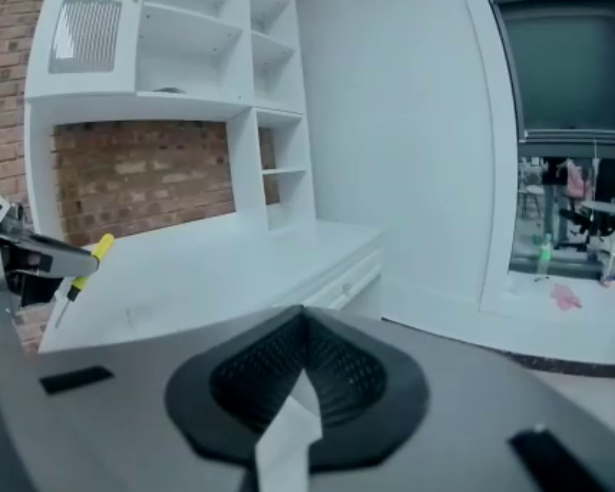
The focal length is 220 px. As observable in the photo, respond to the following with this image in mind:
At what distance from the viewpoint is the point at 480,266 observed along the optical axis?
2.669 feet

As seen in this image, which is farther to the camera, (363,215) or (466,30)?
(363,215)

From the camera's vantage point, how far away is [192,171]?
834mm

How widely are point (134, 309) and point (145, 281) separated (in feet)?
0.426

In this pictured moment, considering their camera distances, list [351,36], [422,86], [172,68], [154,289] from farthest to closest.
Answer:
1. [351,36]
2. [422,86]
3. [172,68]
4. [154,289]

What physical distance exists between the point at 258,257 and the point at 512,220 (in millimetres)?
961

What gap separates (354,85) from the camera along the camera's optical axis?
0.882 m

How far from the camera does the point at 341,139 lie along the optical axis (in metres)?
1.040

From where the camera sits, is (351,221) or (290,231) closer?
(290,231)

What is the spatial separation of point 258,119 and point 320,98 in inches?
18.17

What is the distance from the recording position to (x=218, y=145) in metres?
0.885

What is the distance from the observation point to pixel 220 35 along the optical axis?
54.5 centimetres

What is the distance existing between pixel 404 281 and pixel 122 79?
137.2cm

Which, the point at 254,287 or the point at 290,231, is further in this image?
the point at 290,231

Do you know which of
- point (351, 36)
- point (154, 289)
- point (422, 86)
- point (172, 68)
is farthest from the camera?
point (351, 36)

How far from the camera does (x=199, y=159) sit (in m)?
0.843

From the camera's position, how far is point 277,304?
44.1cm

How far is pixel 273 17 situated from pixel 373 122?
0.760 meters

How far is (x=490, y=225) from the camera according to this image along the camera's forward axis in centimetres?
73.7

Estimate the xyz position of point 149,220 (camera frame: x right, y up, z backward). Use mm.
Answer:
(-628, 80, -754)

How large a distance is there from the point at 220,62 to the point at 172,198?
2.033ft

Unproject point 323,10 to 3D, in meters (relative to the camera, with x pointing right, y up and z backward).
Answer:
(0.088, 1.325, -0.793)

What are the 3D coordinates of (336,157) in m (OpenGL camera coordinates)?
(0.157, 0.479, -1.100)
